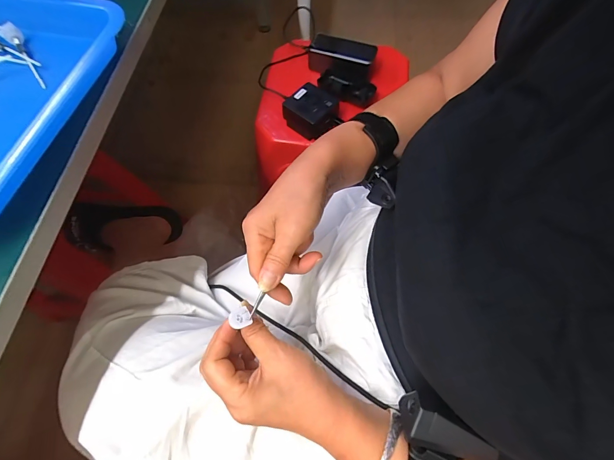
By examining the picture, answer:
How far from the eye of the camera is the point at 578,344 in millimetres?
165

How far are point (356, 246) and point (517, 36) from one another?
0.232m

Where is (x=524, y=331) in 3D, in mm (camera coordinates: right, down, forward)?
(123, 58, 184)

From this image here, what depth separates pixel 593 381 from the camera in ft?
0.516

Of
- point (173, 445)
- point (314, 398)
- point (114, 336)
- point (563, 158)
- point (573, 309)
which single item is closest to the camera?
point (573, 309)

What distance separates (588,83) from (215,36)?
1.327 m

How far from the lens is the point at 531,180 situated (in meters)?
0.212

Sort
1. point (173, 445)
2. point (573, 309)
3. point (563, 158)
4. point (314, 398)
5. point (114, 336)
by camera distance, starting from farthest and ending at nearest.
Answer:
point (114, 336) > point (173, 445) > point (314, 398) > point (563, 158) > point (573, 309)

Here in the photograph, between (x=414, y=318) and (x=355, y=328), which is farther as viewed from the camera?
(x=355, y=328)

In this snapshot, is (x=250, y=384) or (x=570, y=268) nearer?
(x=570, y=268)

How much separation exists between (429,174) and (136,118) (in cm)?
127.1

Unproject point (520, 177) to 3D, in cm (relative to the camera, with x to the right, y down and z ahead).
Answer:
(14.3, -3.5, 21.8)

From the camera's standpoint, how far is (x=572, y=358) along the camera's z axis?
0.543 ft

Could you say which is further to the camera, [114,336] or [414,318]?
[114,336]

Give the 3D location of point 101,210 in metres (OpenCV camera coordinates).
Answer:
(-0.403, -0.037, 0.634)

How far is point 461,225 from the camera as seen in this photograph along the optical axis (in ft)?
0.750

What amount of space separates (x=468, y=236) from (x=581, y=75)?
12.3 cm

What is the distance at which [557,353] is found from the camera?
6.71 inches

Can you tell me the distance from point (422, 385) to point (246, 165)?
965 mm

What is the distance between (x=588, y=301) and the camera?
0.171 m

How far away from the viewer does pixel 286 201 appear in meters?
0.278

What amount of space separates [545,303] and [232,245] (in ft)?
2.705

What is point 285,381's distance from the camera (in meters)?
0.252
